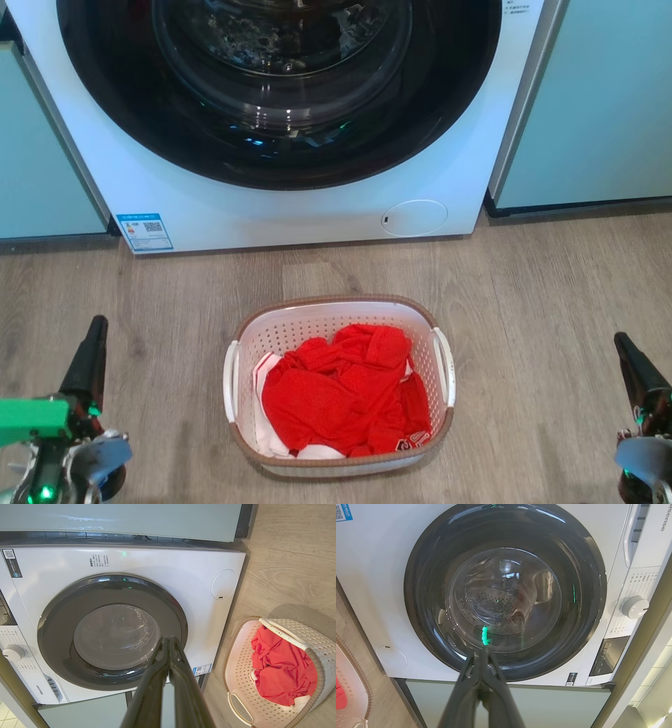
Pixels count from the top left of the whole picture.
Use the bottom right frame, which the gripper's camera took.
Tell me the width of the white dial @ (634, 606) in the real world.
4.9 centimetres.

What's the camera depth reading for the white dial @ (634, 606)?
40.8 centimetres.

